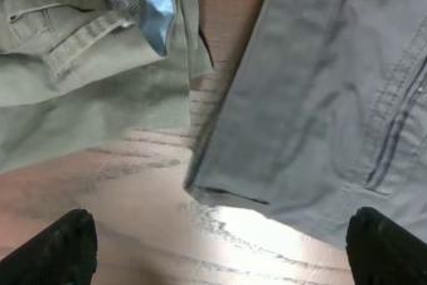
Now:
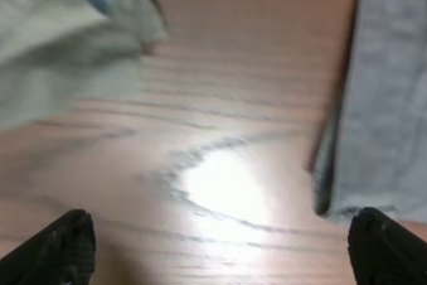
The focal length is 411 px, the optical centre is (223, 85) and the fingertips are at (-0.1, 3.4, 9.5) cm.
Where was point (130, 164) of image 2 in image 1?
[173, 193]
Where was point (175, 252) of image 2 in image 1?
[213, 283]
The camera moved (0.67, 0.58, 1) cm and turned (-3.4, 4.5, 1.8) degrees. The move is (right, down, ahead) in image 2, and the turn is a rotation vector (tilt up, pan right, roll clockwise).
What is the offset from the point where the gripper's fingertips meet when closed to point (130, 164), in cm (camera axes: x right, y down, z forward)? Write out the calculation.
Match in image 1: (173, 193)
Lens distortion: small
Without the rotation = (173, 193) rotated by (3.4, -4.5, -1.8) degrees = (144, 170)
Parallax in x = 144 − 130 = 14 px
Pixels from centre = 144 − 223 = -79 px
Depth = (focal length × move right − pixels from centre × move ahead) / parallax = (411 × 0.67 − (-79) × 1) / 14 = (275.37 − (-79)) / 14 = 354.37 / 14 = 25.3 cm
Right of the camera = (x − centre x) × depth / focal length = (130 − 223) × 25.3 / 411 = -5.7 cm
Down from the camera = (y − centre y) × depth / focal length = (164 − 85) × 25.3 / 411 = 4.9 cm
Offset = (right, down, depth) − fingertips = (-5.7, 4.9, 25.3) − (-0.1, 3.4, 9.5) = (-5.6, 1.5, 15.8) cm
Between the fingers? no
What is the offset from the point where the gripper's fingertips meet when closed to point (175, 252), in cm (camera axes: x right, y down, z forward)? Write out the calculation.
Match in image 1: (213, 283)
Lens distortion: small
Without the rotation = (213, 283) rotated by (3.4, -4.5, -1.8) degrees = (187, 255)
Parallax in x = 187 − 175 = 12 px
Pixels from centre = 187 − 223 = -36 px
Depth = (focal length × move right − pixels from centre × move ahead) / parallax = (411 × 0.67 − (-36) × 1) / 12 = (275.37 − (-36)) / 12 = 311.37 / 12 = 25.9 cm
Right of the camera = (x − centre x) × depth / focal length = (175 − 223) × 25.9 / 411 = -3.0 cm
Down from the camera = (y − centre y) × depth / focal length = (252 − 85) × 25.9 / 411 = 10.5 cm
Offset = (right, down, depth) − fingertips = (-3.0, 10.5, 25.9) − (-0.1, 3.4, 9.5) = (-2.9, 7.1, 16.4) cm
Between the fingers? no
